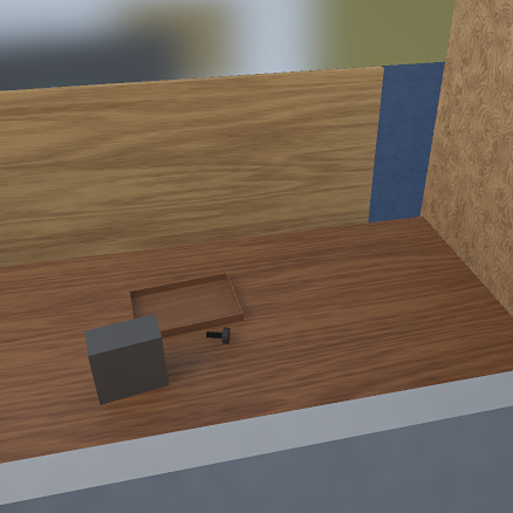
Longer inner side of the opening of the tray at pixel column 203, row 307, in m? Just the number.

0.164

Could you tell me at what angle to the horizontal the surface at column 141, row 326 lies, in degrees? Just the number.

0

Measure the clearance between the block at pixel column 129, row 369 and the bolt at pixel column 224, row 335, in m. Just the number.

0.071

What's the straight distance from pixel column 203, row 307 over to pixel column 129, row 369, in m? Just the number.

0.196

